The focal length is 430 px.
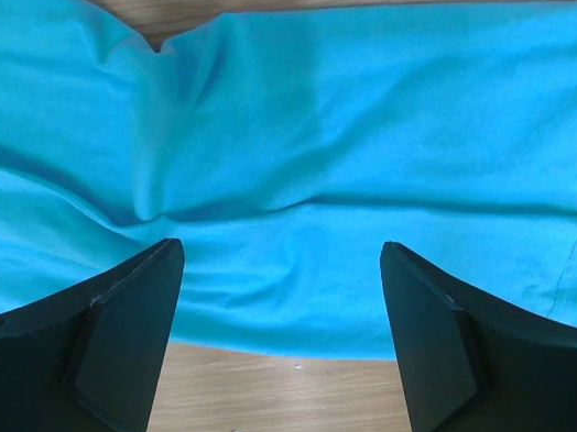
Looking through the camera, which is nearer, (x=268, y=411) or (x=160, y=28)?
(x=160, y=28)

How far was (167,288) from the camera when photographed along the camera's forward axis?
0.14 meters

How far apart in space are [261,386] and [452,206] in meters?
0.17

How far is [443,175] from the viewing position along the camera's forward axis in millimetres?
219

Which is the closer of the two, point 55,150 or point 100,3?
point 100,3

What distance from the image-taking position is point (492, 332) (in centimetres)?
7.2

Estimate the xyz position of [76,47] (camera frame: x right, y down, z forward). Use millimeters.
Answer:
(-92, -73, 181)

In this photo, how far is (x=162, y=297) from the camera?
0.13 metres

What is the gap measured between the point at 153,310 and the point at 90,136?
11.6 centimetres

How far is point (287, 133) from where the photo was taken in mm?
206

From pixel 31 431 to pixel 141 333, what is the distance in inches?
1.69

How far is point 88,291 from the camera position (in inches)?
3.74

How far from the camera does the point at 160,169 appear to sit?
21.0 cm

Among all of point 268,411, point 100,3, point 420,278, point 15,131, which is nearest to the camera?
point 420,278

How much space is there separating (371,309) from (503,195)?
0.323 feet

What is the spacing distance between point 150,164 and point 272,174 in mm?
60

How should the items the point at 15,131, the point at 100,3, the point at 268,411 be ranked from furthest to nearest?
the point at 268,411 > the point at 15,131 > the point at 100,3

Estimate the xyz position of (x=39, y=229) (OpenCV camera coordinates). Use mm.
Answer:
(-129, 7, 222)

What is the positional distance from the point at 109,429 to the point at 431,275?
0.08m

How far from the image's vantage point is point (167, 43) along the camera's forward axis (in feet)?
0.60

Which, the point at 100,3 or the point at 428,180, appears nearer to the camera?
the point at 100,3

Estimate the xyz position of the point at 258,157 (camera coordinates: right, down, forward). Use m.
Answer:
(-0.015, -0.029, 0.212)

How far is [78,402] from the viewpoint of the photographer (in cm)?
8.0
